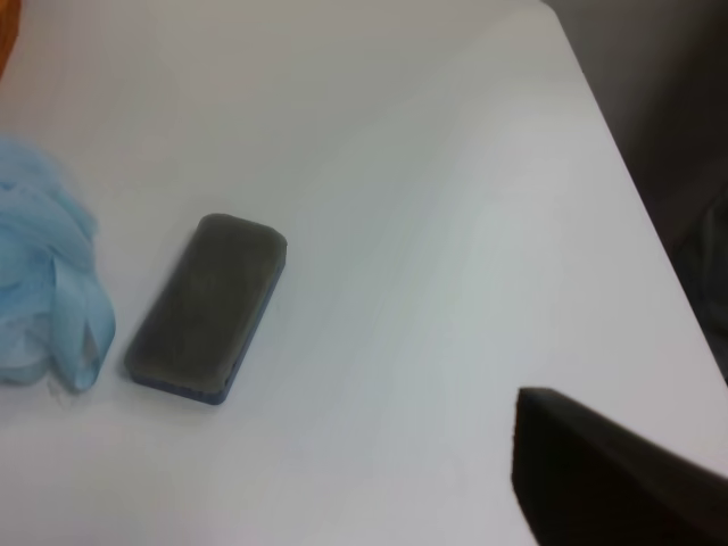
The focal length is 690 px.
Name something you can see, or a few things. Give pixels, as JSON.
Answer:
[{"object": "flat dark-grey rounded block", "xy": [206, 308]}]

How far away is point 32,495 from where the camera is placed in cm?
24.5

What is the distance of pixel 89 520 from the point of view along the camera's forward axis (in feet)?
0.799
